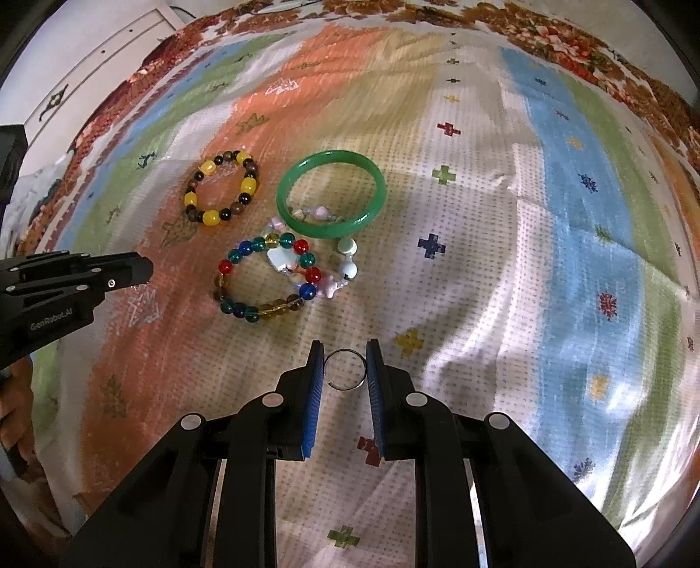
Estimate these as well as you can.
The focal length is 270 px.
Seen from the camera, the spot at (488,258) lies further off than the spot at (336,478) by about 3.0 cm.
The spot at (336,478) lies at a distance from the spot at (481,271) of about 13.9 cm.
A string stretched from the spot at (193,259) to the spot at (259,336) would measure 8.3 cm.
The distance from the camera to the spot at (413,202) is 16.3 cm.
